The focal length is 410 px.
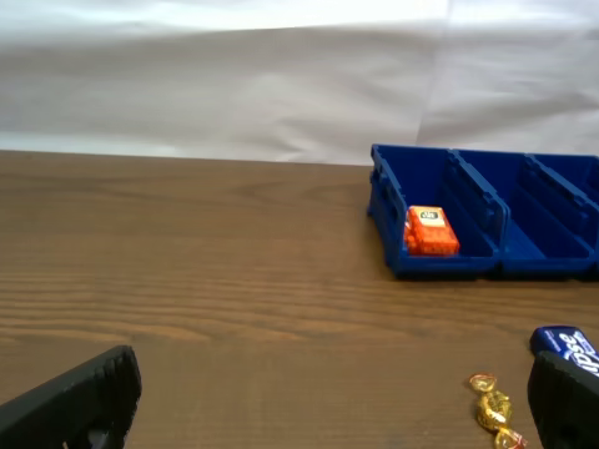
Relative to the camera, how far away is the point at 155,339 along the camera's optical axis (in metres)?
0.319

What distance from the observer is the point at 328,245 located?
1.445 feet

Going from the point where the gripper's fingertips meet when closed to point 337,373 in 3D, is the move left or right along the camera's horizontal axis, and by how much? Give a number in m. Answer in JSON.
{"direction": "right", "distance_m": 0.022}

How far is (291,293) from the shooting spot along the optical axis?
371 mm

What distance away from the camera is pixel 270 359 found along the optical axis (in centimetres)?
30.7

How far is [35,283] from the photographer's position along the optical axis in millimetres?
368

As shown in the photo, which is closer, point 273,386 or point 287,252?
point 273,386

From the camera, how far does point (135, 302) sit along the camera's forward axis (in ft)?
1.160

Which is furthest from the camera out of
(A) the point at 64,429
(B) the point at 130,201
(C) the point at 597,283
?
(B) the point at 130,201

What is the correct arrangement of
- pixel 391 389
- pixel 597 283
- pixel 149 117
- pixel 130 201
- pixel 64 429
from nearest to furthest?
pixel 64 429 → pixel 391 389 → pixel 597 283 → pixel 130 201 → pixel 149 117

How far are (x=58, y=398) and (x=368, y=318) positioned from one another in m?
0.295

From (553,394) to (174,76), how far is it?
578 millimetres

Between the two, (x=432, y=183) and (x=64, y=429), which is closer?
(x=64, y=429)

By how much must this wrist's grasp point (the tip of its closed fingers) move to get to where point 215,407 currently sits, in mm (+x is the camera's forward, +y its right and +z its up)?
(176, -62, -86)

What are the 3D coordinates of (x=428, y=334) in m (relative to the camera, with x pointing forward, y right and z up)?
(0.334, 0.110, -0.093)

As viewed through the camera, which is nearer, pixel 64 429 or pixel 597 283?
pixel 64 429

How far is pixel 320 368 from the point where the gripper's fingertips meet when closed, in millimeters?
218

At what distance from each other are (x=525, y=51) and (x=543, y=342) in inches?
16.30

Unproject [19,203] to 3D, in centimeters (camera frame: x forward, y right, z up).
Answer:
(47.9, -31.8, 2.3)

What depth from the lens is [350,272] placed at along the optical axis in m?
0.403

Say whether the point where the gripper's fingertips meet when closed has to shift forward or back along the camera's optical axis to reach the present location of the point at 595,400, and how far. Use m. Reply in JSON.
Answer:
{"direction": "back", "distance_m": 0.029}

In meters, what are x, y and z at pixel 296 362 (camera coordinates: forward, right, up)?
(0.306, -0.002, -0.104)

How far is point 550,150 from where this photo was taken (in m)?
0.610

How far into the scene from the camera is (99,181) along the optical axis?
0.538 metres

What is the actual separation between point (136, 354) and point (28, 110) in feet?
1.492

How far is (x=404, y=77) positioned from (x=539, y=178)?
223 mm

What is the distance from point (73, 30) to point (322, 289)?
1.521 feet
